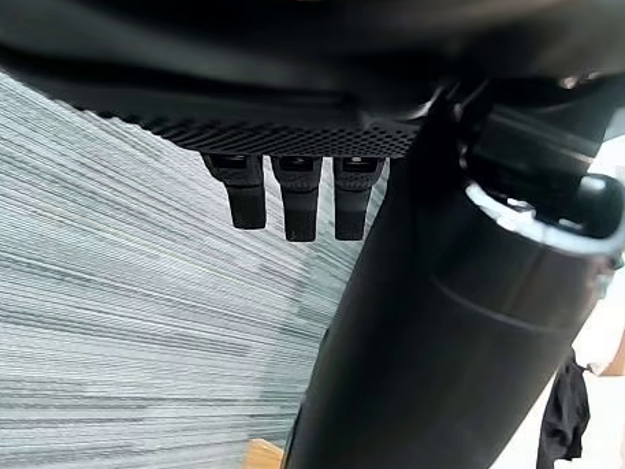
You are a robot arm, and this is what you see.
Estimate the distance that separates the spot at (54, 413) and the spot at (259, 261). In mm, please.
460 millimetres
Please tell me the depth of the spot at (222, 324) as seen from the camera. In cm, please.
92.3 centimetres
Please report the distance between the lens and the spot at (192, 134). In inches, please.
3.4 inches
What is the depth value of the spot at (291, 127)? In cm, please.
7.4 centimetres
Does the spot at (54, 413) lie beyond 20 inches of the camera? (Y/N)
Y
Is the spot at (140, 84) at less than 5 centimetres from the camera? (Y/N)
N
